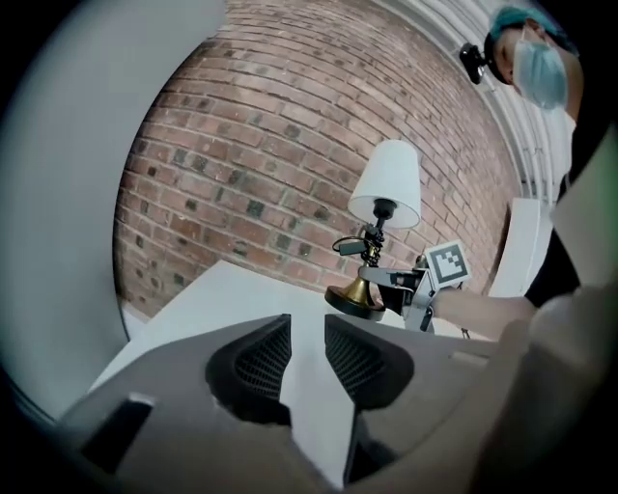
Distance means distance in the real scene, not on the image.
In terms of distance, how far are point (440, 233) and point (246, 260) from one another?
29.63 inches

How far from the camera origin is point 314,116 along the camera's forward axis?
334 millimetres

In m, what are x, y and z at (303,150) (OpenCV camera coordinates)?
(-0.015, -0.254, 0.354)

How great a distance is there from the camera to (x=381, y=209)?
26.5cm

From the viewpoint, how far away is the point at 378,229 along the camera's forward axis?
28.4cm

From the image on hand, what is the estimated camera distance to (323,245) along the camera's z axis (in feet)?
1.378

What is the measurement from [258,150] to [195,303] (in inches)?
14.86

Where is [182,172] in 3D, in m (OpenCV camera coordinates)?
(-0.355, -0.205, 0.309)

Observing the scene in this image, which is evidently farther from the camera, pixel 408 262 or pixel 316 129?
pixel 408 262

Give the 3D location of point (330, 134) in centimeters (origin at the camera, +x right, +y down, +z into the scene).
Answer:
(6.1, -31.3, 35.3)

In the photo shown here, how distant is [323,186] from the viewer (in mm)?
384

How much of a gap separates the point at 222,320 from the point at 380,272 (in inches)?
11.14

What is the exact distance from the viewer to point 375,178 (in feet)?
0.811

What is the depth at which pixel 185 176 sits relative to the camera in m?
0.313

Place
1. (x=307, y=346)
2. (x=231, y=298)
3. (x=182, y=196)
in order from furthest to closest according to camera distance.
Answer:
(x=182, y=196)
(x=231, y=298)
(x=307, y=346)

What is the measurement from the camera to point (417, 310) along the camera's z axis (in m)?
0.193

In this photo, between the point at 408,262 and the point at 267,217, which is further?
the point at 408,262

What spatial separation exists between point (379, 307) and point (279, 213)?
328mm

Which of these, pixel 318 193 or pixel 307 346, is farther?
pixel 318 193

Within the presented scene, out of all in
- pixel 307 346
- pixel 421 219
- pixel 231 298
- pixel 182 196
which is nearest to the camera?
pixel 307 346

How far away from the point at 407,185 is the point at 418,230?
1.090 feet

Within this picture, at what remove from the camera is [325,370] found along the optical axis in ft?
0.604

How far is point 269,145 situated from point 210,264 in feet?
1.229
